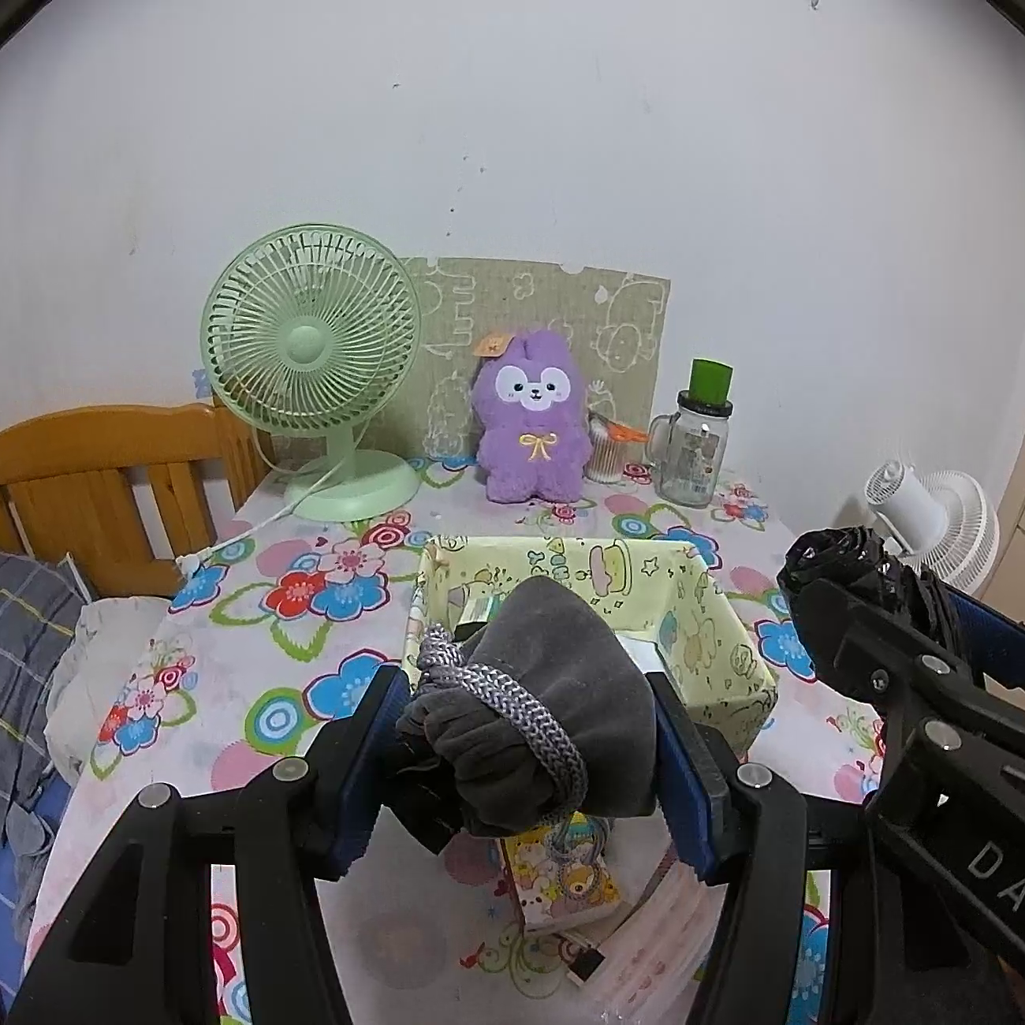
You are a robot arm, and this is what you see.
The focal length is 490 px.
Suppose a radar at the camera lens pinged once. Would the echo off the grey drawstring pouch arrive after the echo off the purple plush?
no
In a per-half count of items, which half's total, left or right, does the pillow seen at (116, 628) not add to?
right
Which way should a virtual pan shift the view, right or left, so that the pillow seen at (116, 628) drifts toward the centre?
left
